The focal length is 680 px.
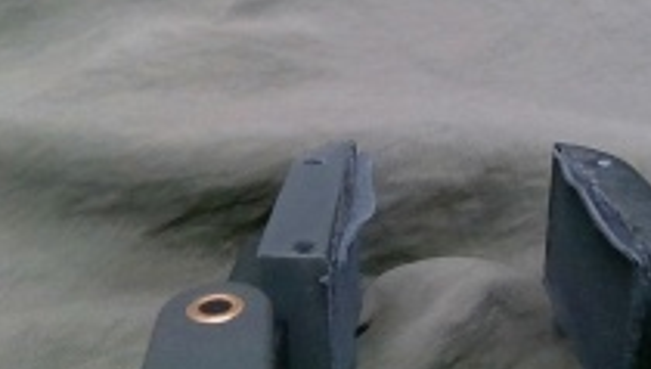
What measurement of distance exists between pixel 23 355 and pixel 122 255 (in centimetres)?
2.0

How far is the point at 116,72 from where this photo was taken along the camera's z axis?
13.6 cm

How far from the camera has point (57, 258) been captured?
0.356 feet

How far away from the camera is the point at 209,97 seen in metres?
0.134

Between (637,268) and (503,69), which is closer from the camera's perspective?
(637,268)

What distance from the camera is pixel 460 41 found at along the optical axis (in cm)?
15.9

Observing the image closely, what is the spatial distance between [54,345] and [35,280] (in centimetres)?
1.1

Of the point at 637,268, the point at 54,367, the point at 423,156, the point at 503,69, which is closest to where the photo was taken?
the point at 637,268

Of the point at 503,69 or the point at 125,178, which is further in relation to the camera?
the point at 503,69

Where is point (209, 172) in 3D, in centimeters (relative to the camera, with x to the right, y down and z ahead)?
(-1.9, -0.2, 11.8)

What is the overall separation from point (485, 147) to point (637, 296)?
2.36 inches

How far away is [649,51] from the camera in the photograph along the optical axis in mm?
159

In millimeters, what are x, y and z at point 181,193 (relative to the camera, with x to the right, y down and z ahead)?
(-24, 1, 117)

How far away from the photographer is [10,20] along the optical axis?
5.69 inches

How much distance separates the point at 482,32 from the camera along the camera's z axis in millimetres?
160

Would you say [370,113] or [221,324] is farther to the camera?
[370,113]

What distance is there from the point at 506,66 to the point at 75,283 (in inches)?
4.08

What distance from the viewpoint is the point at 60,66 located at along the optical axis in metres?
0.136

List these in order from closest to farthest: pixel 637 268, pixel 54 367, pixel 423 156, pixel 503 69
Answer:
pixel 637 268, pixel 54 367, pixel 423 156, pixel 503 69

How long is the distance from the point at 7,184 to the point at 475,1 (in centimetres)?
11.3

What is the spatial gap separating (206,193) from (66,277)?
2.5cm

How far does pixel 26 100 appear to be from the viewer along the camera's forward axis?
12.5 cm

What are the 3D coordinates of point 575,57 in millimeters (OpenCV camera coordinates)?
(61, -31, 158)
